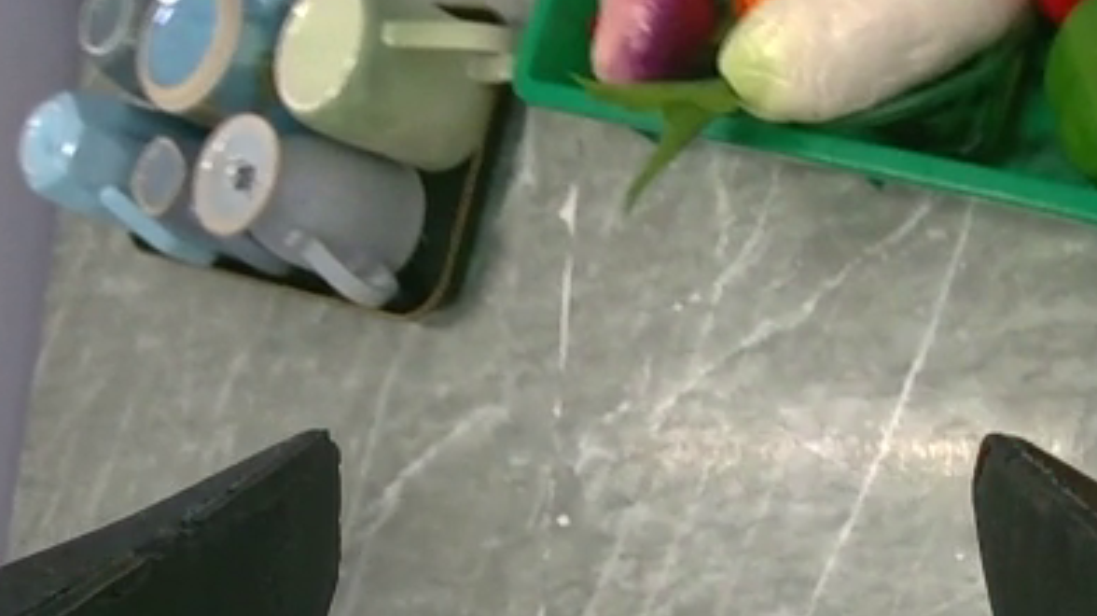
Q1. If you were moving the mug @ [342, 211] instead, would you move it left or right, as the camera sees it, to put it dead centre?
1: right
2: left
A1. 1: right

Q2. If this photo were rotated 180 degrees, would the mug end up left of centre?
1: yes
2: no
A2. 2: no

